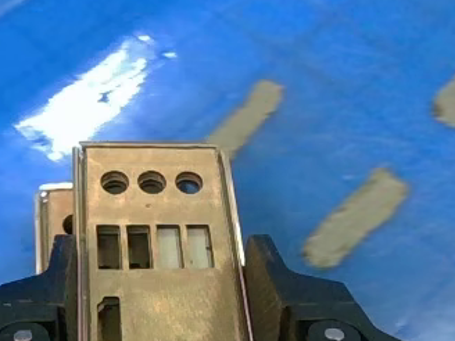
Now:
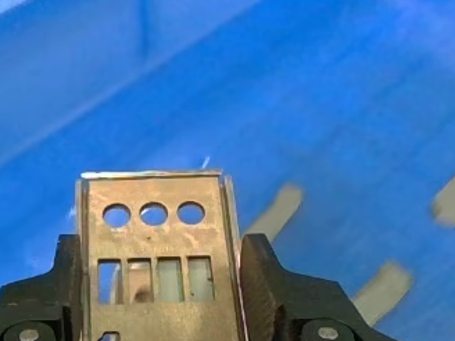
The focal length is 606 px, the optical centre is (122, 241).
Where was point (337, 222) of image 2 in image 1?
[321, 124]
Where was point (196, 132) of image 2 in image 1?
[158, 23]
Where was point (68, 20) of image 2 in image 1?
out of view
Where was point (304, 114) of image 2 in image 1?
[286, 3]
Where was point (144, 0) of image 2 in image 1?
out of view
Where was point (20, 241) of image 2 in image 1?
out of view
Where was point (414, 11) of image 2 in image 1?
out of view
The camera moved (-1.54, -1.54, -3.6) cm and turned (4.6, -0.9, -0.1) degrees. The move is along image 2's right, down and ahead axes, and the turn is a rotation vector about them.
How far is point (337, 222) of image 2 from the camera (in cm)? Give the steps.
Same point in image 1: (321, 124)
Lens distortion: small
Without the rotation = (321, 124) rotated by (-4.6, 0.9, 0.1) degrees = (329, 174)
Disparity in y = 174 - 222 = -48 px
Pixels from centre = 174 - 241 = -67 px
Depth = (focal length · move down - pixels from centre · move ahead) / disparity = (606 · (-1.54) - (-67) · (-3.6)) / (-48) = (-933.24 - 241.2) / (-48) = -1174.44 / (-48) = 24.5 cm
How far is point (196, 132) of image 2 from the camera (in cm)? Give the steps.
Same point in image 1: (158, 23)
Lens distortion: small
Without the rotation = (158, 23) rotated by (-4.6, 0.9, 0.1) degrees = (167, 76)
Disparity in y = 76 - 132 = -56 px
Pixels from centre = 76 - 241 = -165 px
Depth = (focal length · move down - pixels from centre · move ahead) / disparity = (606 · (-1.54) - (-165) · (-3.6)) / (-56) = (-933.24 - 594) / (-56) = -1527.24 / (-56) = 27.3 cm
